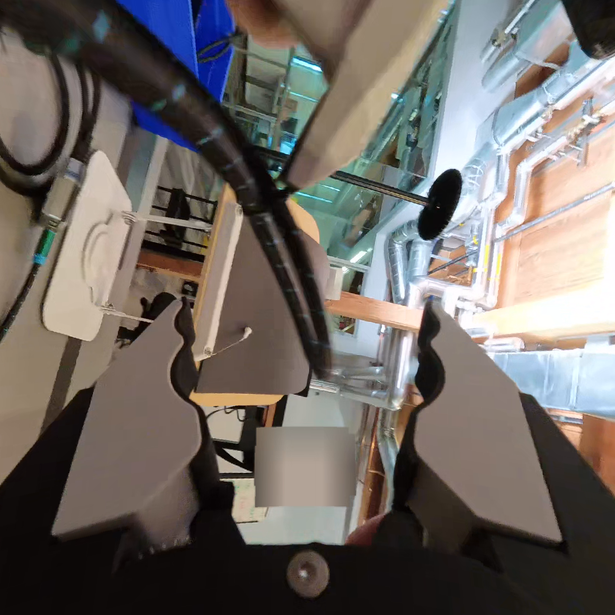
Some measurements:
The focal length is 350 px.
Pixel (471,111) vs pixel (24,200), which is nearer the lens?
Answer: pixel (24,200)
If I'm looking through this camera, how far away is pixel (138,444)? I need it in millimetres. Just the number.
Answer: 70
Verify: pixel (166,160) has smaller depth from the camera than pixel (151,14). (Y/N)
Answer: N
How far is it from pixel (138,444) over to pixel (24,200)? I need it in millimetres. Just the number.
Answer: 358
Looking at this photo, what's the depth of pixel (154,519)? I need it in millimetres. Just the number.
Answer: 59
